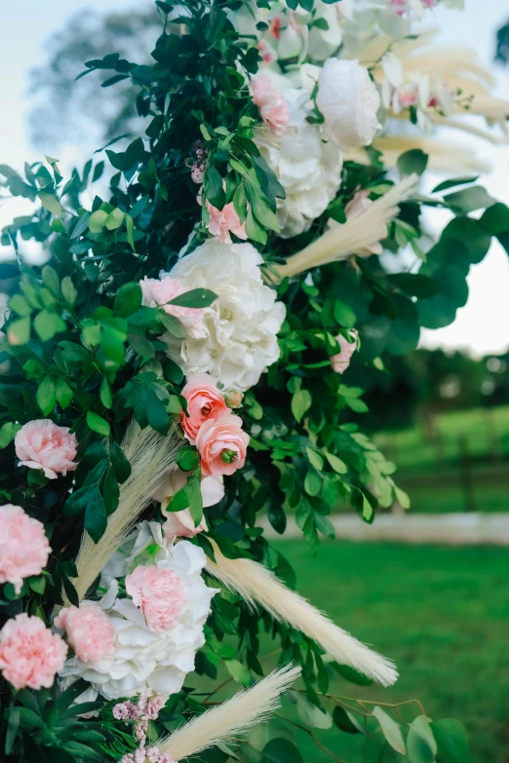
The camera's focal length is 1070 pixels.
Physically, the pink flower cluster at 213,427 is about 108 mm in length.
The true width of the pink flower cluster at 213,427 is 57 mm.
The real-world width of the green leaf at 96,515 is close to 21 mm.
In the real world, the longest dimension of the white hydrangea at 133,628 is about 166 mm.
